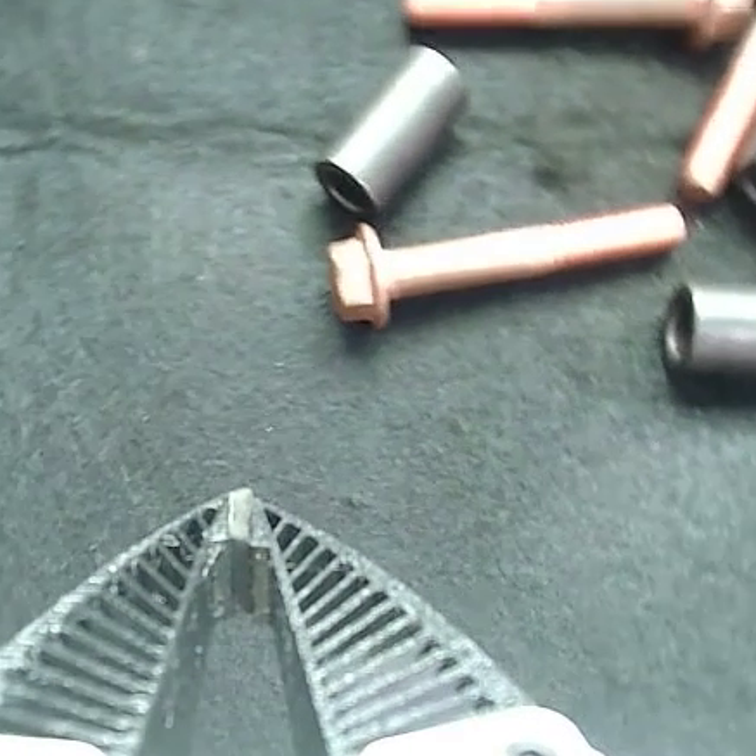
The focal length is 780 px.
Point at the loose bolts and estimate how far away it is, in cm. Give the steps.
Location: (516, 260)
Edges: (331, 279), (654, 254)
Apparent size = √((654 − 331)² + (279 − 254)²) = 324 px
Physical size ≈ 6.8 cm
Distance = focal length × physical size ÷ apparent size = 780 × 6.8 ÷ 324 = 16.4 cm
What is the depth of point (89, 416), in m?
0.16
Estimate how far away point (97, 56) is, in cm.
18.7
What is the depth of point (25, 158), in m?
0.18
